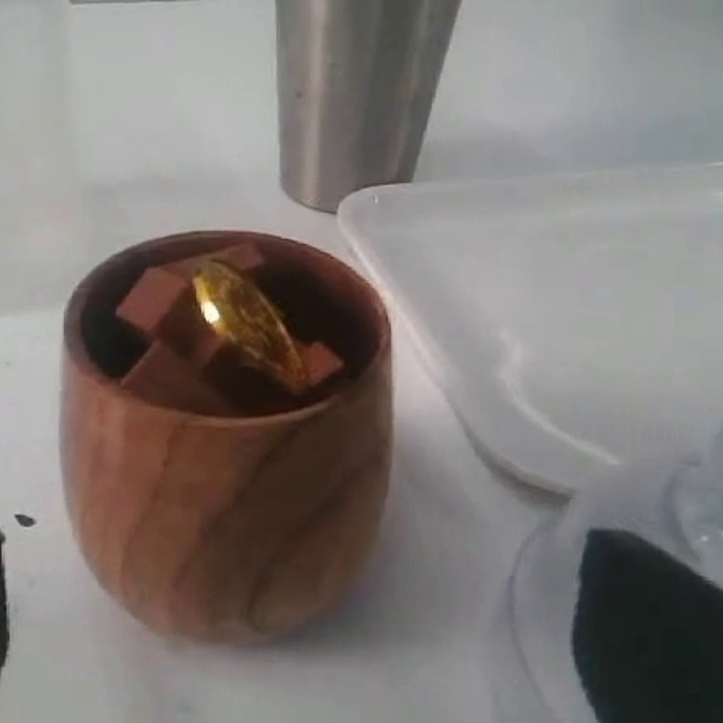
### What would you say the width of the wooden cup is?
6.7 centimetres

